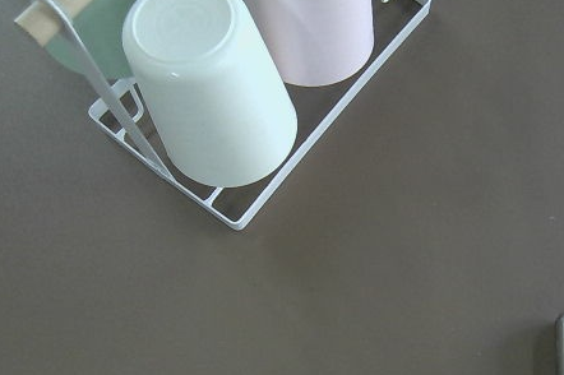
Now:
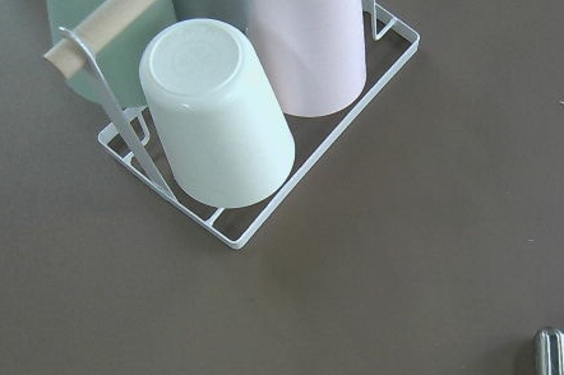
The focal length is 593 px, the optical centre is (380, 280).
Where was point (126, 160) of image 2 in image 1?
[120, 136]
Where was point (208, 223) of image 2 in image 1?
[207, 203]
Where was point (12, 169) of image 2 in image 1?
out of view
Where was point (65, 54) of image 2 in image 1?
[38, 18]
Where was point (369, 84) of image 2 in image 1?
[377, 50]
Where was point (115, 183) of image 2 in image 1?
[108, 160]
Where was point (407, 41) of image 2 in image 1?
[418, 3]
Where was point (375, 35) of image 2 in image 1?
out of view
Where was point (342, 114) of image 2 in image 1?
[349, 82]
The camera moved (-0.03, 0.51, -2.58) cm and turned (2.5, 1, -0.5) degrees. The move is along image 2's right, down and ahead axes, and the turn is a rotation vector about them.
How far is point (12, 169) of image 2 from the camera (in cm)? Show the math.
Match in image 1: out of view, so can't triangulate
Estimated depth ≈ 43.3 cm
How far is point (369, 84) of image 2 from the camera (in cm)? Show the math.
Match in image 1: (377, 50)
Lens distortion: small
With the camera's turn undone = (377, 50) rotated by (-2.5, -1, 0.5) degrees = (369, 79)
Parallax in y = 79 - 84 = -5 px, too small to triangulate
Estimated depth ≈ 47.6 cm
